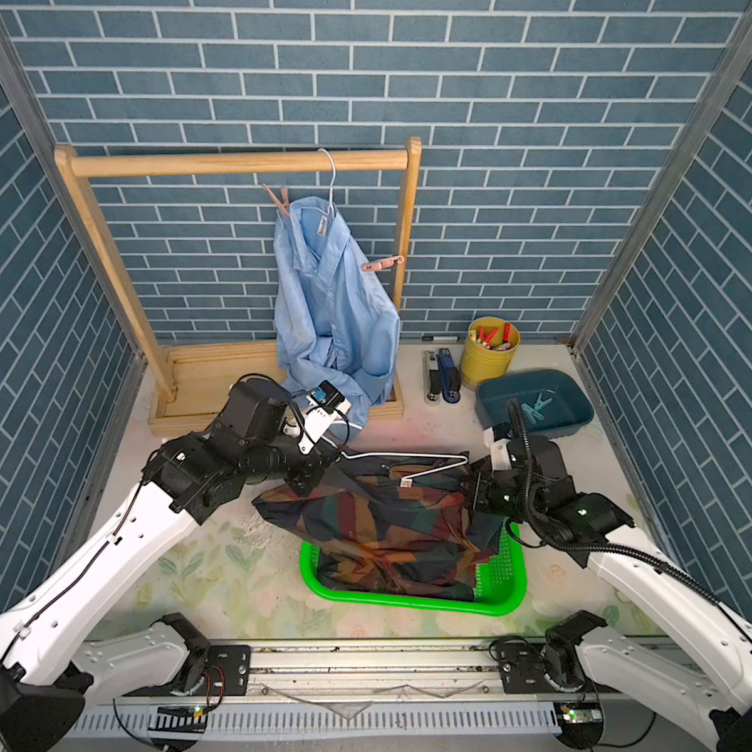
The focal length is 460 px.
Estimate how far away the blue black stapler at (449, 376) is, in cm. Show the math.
True size ≈ 14.4 cm
Edges: (444, 348), (454, 403)
Size in pixels = √((454 - 444)² + (403 - 348)²) = 56 px
Distance = focal length · true size / size in pixels = 460 · 14.4 / 56 = 118.3 cm
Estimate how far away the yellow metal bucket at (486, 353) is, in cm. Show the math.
True size ≈ 18.0 cm
Edges: (471, 389), (501, 317)
Size in pixels = √((501 - 471)² + (389 - 317)²) = 78 px
Distance = focal length · true size / size in pixels = 460 · 18.0 / 78 = 106.2 cm
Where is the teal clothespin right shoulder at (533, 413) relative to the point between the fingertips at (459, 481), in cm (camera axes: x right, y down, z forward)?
24.0, -10.3, 25.8
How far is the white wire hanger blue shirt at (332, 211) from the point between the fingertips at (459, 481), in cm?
51.7
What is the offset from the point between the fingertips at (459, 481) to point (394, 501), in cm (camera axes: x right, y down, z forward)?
-12.1, 2.1, -5.4
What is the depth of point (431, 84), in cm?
79.9
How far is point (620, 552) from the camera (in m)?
0.52
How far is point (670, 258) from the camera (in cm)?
93.9
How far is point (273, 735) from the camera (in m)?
0.70
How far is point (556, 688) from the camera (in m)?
0.73
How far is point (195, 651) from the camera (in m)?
0.64
